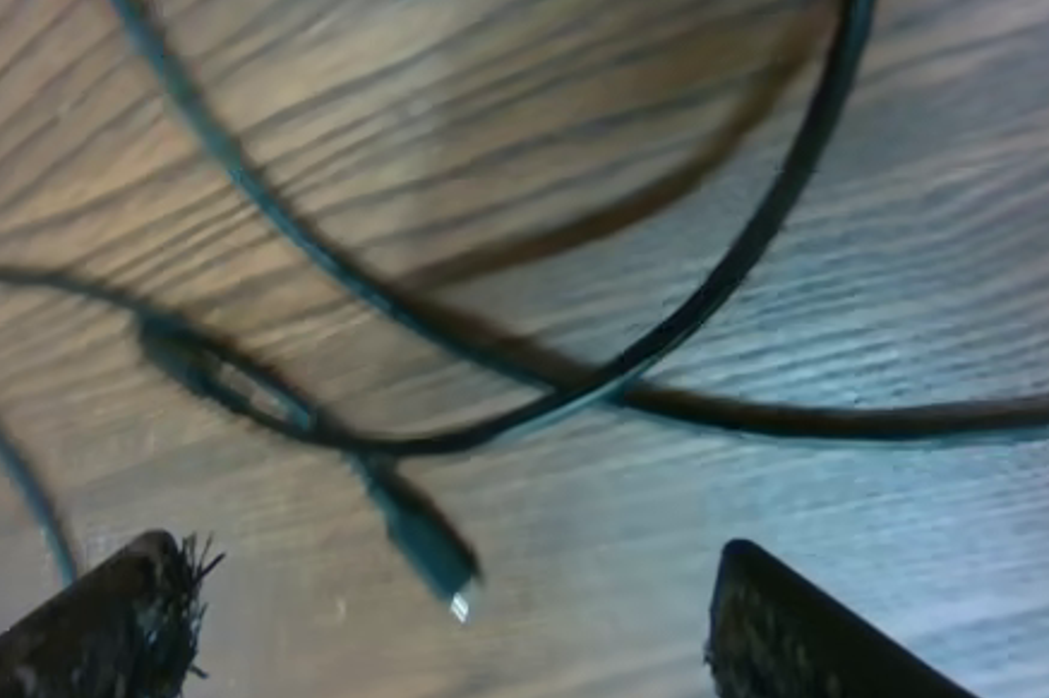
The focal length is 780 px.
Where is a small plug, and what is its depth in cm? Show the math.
Location: (440, 557)
Opposite edges: (364, 461), (474, 598)
Size in pixels = √((474 - 364)² + (598 - 461)²) = 176 px
Physical size ≈ 4.7 cm
Depth = focal length · physical size / size in pixels = 780 · 4.7 / 176 = 20.8 cm
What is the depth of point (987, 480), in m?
0.15
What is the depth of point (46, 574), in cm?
24.4
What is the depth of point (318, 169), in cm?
16.3
